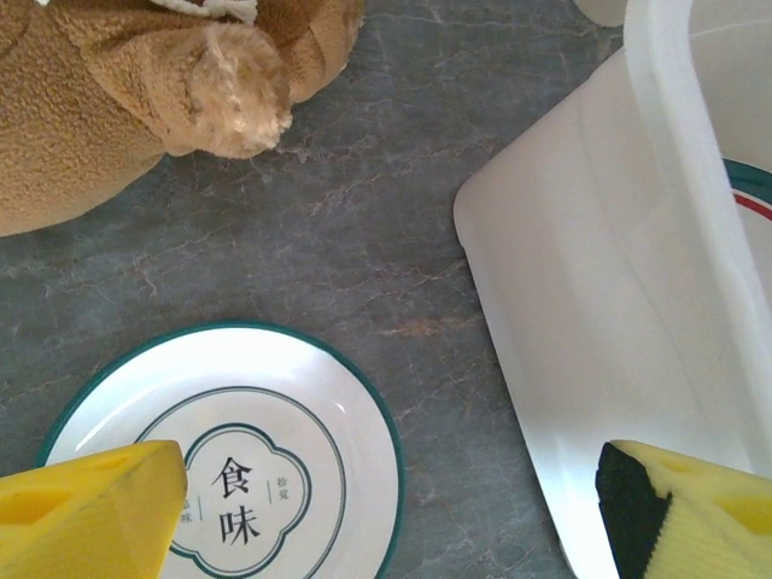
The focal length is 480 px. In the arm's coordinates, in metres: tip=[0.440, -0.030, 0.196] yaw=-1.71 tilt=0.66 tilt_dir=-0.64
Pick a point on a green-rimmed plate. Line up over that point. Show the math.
Green-rimmed plate: at (302, 411)
Going straight down, the gripper lands at: (277, 392)
Offset right in the image: about 0.013 m
Offset up in the image: about -0.011 m
Image right, in the arm's axes = (cos(yaw), sin(yaw)) = (cos(-1.71), sin(-1.71)) = (-0.139, -0.990)
Image up, in the arm's axes = (-sin(yaw), cos(yaw)) = (0.990, -0.139)
Move = offset right * image right + offset up * image up = 0.013 * (-0.139, -0.990) + (-0.011) * (0.990, -0.139) = (-0.013, -0.011) m
New position = tip + move = (0.440, -0.030) + (-0.013, -0.011) = (0.427, -0.041) m
Length of the move = sqrt((-0.013)^2 + (-0.011)^2) = 0.017 m
Lined up before the move (within 0.02 m)? 0.017 < 0.02, so yes
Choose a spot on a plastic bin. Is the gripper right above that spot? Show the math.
Plastic bin: at (580, 362)
Going straight down, the gripper lands at: (277, 392)
Offset right in the image: about 0.136 m
Offset up in the image: about 0.015 m
Image right, in the arm's axes = (cos(yaw), sin(yaw)) = (cos(-1.71), sin(-1.71)) = (-0.139, -0.990)
Image up, in the arm's axes = (-sin(yaw), cos(yaw)) = (0.990, -0.139)
Move = offset right * image right + offset up * image up = 0.136 * (-0.139, -0.990) + 0.015 * (0.990, -0.139) = (-0.004, -0.137) m
New position = tip + move = (0.440, -0.030) + (-0.004, -0.137) = (0.436, -0.167) m
Length of the move = sqrt((-0.004)^2 + (-0.137)^2) = 0.137 m
Lined up (within 0.02 m)? 0.137 >= 0.02, so no
